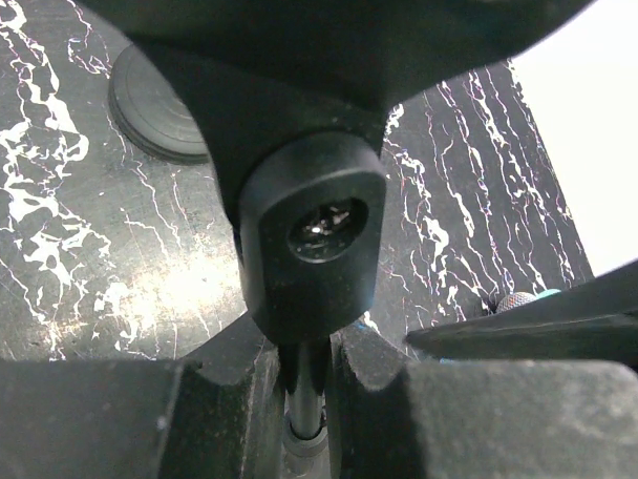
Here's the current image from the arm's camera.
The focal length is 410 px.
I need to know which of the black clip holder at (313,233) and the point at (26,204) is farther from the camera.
the point at (26,204)
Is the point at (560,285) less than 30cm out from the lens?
no
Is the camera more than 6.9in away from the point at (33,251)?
yes
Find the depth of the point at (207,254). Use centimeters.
roughly 32.1cm
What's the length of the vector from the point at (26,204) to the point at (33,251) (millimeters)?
roughly 33mm
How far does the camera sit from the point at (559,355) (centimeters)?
roughly 15.5cm
